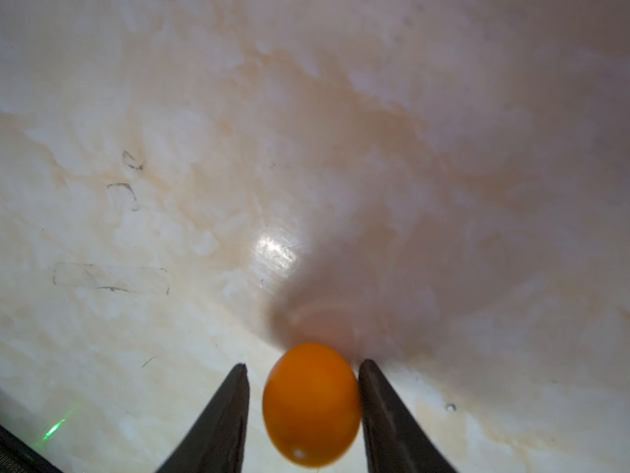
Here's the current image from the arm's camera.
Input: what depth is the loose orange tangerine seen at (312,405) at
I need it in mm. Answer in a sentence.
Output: I'd say 81 mm.
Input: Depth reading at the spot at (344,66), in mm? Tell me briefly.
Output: 71 mm, roughly.
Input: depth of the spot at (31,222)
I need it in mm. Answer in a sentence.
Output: It's about 117 mm away.
